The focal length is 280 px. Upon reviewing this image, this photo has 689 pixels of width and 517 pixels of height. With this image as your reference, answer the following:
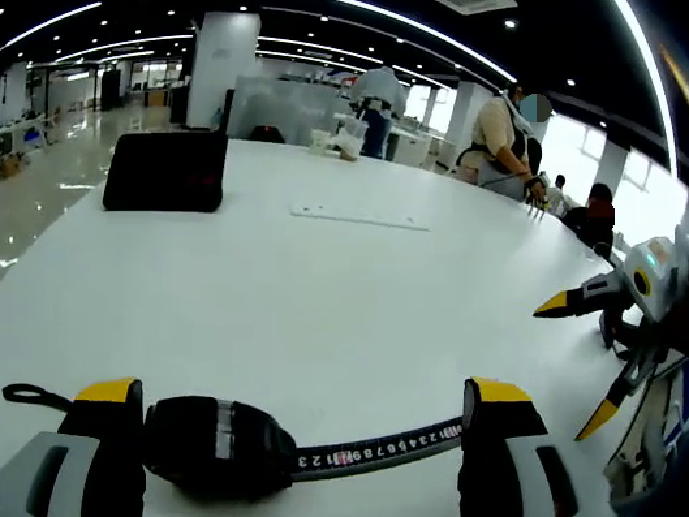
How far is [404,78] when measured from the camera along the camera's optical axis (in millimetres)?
5202

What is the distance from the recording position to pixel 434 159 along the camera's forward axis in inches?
210.01

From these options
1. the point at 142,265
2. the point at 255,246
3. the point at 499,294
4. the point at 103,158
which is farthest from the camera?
the point at 103,158

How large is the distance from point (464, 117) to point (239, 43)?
481.8 centimetres

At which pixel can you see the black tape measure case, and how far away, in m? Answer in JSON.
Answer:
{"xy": [222, 440], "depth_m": 0.096}

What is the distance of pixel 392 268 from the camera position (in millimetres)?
430

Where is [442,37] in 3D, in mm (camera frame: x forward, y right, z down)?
(3242, 1762, -3593)

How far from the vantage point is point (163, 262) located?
0.304 metres

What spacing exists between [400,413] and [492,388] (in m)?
0.159

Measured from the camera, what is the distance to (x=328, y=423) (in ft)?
0.672

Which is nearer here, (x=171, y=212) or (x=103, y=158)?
(x=171, y=212)

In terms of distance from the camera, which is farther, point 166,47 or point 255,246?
point 166,47

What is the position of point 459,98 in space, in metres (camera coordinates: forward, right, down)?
(5.170, 2.751, -3.611)

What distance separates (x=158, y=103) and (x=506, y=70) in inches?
269.55

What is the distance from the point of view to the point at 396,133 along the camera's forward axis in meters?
3.228

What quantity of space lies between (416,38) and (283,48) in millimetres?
2822

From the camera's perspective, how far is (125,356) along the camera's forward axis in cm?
18.5

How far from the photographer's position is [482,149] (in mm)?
1392
